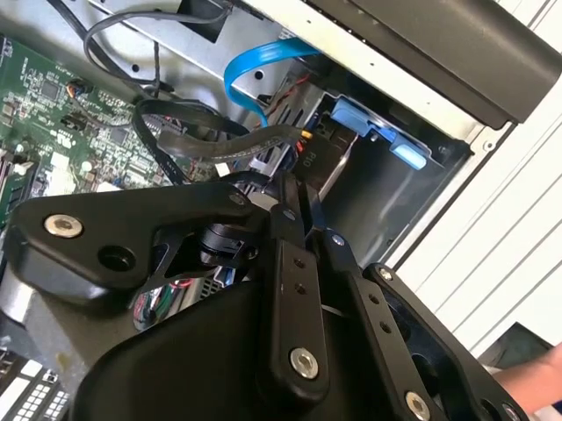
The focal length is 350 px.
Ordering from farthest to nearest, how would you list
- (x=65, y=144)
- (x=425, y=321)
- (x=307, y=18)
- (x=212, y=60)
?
(x=65, y=144), (x=212, y=60), (x=307, y=18), (x=425, y=321)

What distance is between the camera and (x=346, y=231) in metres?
0.229

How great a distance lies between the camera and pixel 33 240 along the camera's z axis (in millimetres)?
64

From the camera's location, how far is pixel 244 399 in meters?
0.062

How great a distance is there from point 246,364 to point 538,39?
0.531 feet

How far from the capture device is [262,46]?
13.4 centimetres

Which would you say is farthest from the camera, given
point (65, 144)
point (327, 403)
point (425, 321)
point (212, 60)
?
point (65, 144)

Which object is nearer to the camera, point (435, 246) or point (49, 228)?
point (49, 228)

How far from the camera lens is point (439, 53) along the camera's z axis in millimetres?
130

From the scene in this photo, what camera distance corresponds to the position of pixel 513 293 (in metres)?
0.382

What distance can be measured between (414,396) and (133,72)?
0.976 ft

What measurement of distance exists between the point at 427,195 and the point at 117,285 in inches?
5.68

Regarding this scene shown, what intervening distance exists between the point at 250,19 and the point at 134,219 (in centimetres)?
14.8

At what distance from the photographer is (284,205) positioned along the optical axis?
5.06 inches

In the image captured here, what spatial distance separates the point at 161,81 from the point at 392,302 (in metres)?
0.247

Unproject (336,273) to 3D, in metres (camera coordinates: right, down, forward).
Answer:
(0.017, 0.020, 0.106)

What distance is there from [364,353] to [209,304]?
0.037 meters

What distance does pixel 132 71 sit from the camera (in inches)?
11.04

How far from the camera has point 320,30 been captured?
0.414 feet

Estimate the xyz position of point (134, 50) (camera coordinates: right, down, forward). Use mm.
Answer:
(-116, -126, 275)

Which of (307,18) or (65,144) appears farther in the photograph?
(65,144)

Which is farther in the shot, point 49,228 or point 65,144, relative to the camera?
point 65,144

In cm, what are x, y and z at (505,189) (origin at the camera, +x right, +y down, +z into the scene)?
(21.7, -1.8, 33.2)
